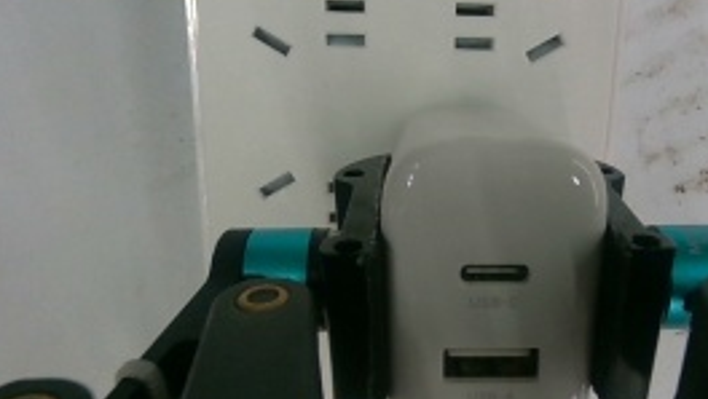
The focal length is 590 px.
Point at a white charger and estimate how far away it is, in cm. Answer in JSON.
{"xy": [494, 194], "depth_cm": 8.3}
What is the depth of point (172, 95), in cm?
14.2
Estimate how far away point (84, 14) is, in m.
0.14
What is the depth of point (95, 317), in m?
0.15
